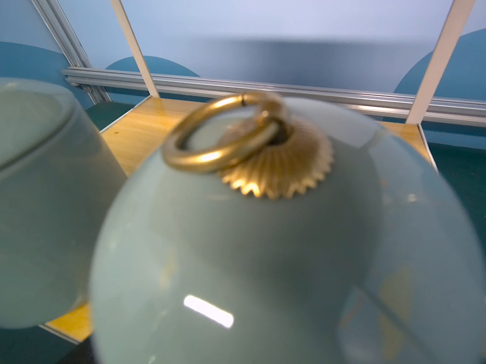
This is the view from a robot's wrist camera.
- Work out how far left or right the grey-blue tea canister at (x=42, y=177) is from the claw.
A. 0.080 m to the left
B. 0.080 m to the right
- A
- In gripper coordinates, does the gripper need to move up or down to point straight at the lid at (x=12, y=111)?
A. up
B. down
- A
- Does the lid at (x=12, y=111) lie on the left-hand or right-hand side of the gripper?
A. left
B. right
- A
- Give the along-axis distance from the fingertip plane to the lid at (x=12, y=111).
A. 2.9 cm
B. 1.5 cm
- B
